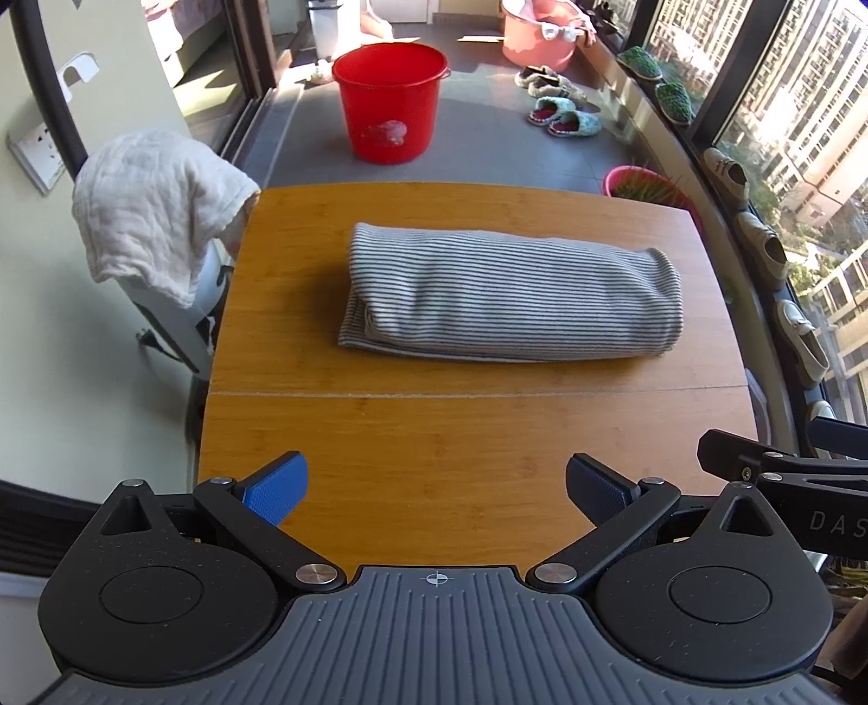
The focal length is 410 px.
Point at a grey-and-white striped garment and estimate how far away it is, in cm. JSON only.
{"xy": [507, 295], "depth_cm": 34.2}
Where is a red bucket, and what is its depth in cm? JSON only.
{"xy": [391, 100], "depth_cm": 93.9}
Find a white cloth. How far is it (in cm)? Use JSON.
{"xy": [146, 212], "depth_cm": 27.5}
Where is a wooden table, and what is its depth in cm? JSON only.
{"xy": [434, 450], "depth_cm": 34.3}
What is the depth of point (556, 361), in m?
0.379
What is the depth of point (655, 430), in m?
0.359
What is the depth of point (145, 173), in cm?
26.3
